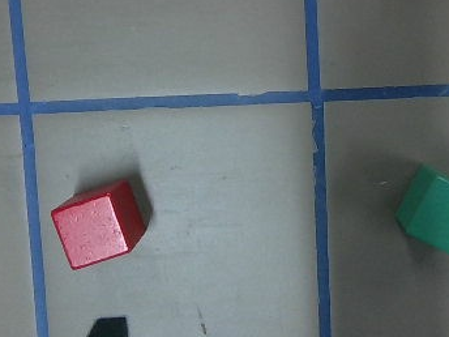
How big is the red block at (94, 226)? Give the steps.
Actual size ≈ 6.8 cm
Edges: (60, 238), (139, 211)
Size in the image = √((139 − 60)² + (238 − 211)²) = 83 px
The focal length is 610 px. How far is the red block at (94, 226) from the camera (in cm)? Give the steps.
Depth = focal length × actual size ÷ size in the image = 610 × 6.8 ÷ 83 = 50.0 cm
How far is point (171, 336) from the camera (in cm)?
54.3
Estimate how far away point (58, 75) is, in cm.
51.4
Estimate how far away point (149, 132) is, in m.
0.519
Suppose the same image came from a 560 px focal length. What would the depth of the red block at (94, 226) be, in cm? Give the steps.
Depth = focal length × actual size ÷ size in the image = 560 × 6.8 ÷ 83 = 45.9 cm
